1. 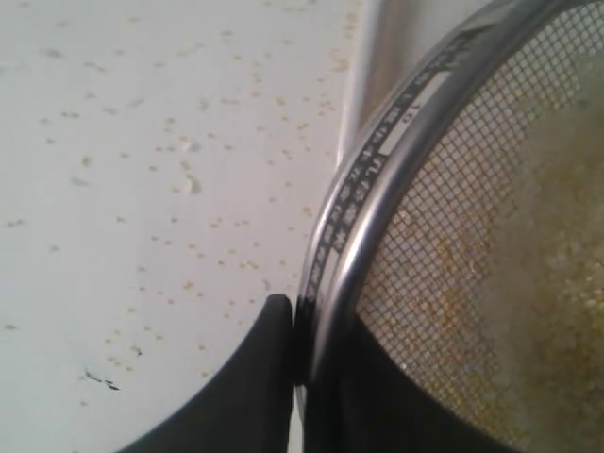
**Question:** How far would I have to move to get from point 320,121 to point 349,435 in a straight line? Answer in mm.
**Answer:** 131 millimetres.

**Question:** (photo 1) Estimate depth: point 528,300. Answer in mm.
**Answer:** 140 millimetres.

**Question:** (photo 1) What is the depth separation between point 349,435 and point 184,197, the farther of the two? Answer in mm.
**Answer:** 110 millimetres.

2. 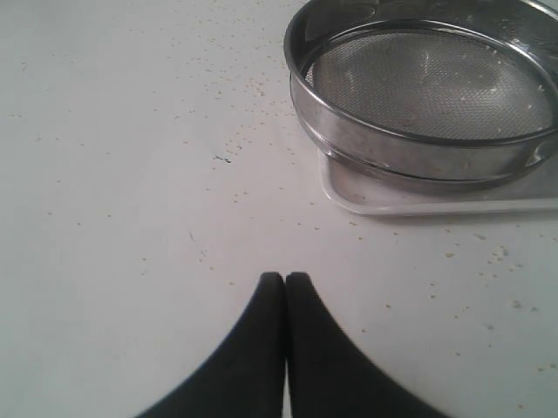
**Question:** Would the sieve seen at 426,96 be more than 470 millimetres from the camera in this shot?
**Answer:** No.

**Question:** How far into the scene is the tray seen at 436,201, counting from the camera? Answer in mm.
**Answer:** 274 millimetres.

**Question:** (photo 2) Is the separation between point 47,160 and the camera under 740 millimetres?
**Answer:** Yes.

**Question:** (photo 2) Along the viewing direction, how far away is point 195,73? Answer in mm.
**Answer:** 397 millimetres.

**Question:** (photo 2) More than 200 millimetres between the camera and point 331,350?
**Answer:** No.

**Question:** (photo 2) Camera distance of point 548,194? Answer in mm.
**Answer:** 271 millimetres.

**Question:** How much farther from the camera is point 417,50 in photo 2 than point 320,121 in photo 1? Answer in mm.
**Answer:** 193 millimetres.

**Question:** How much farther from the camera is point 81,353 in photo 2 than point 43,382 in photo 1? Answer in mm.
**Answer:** 55 millimetres.

